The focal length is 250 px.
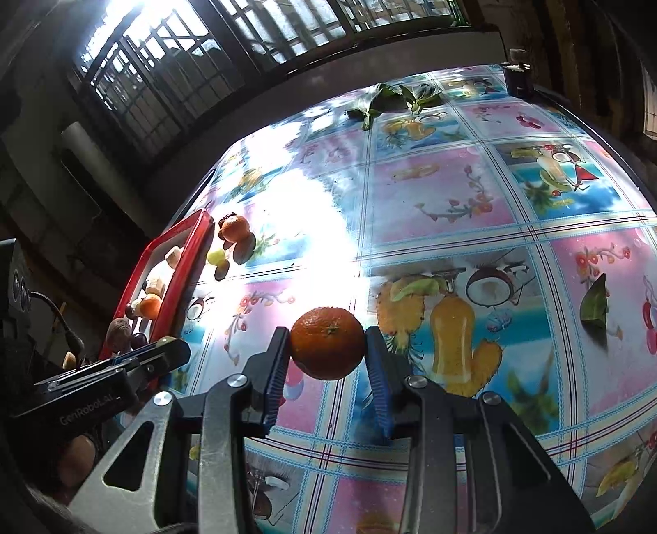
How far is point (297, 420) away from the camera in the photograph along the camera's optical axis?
144mm

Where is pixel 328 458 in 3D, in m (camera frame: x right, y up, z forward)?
(0.002, -0.110, 0.119)

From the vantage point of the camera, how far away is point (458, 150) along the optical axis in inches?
9.30

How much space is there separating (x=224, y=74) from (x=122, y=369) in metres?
1.836

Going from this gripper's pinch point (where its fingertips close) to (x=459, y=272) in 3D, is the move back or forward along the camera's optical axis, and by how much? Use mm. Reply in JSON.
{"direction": "forward", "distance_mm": 29}

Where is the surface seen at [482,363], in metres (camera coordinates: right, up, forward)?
(0.089, -0.053, 0.117)

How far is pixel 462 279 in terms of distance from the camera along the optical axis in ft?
0.506

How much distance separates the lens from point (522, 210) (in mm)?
158

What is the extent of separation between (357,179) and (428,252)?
5.58 inches

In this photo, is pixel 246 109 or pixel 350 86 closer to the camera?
pixel 350 86

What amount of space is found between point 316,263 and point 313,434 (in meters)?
0.142

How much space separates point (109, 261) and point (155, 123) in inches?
44.86

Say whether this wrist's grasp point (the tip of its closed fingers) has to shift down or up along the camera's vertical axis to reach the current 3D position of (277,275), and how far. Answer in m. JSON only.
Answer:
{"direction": "up", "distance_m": 0.032}

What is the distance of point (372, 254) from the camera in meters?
0.203

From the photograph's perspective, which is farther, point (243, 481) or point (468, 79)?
point (468, 79)

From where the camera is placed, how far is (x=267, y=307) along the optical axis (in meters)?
0.219

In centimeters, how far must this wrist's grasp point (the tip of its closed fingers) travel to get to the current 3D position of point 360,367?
3.9

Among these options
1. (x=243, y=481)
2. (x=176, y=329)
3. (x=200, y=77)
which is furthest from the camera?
(x=200, y=77)

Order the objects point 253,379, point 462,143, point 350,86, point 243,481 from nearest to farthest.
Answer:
point 243,481, point 253,379, point 462,143, point 350,86

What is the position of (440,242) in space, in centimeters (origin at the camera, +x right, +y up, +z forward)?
(8.9, 2.2, 18.1)

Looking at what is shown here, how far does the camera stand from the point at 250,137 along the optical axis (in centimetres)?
62.8

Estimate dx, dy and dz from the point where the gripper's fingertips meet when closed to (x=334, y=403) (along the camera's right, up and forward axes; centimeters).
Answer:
(0.5, -4.6, 1.3)

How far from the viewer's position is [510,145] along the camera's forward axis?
0.205 meters

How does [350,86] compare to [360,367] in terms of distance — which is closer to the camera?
[360,367]

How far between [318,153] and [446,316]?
32.5 cm

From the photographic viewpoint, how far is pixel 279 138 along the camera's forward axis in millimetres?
525

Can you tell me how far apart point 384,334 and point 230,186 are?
451mm
